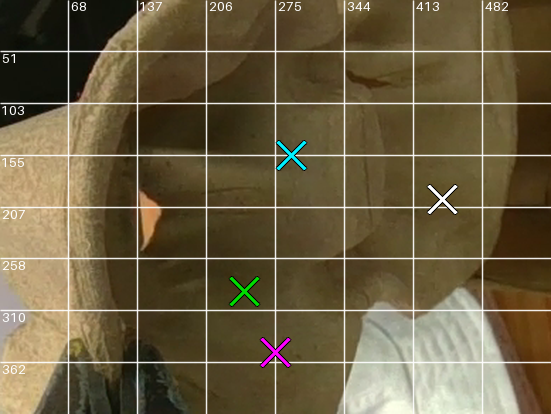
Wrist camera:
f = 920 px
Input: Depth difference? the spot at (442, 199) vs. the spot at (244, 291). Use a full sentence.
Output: The difference in camera distance, the spot at (442, 199) minus the spot at (244, 291), is 3.6 cm.
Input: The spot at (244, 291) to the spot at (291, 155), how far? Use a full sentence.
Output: Going straight from the spot at (244, 291) to the spot at (291, 155) covers 2.7 cm.
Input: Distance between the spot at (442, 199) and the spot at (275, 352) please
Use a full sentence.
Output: The real-world distance between the spot at (442, 199) and the spot at (275, 352) is approximately 5.9 cm.
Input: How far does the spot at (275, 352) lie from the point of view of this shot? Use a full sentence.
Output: The camera is separated from the spot at (275, 352) by 18.0 cm.
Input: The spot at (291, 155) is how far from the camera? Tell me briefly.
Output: The camera depth at the spot at (291, 155) is 17.6 cm.
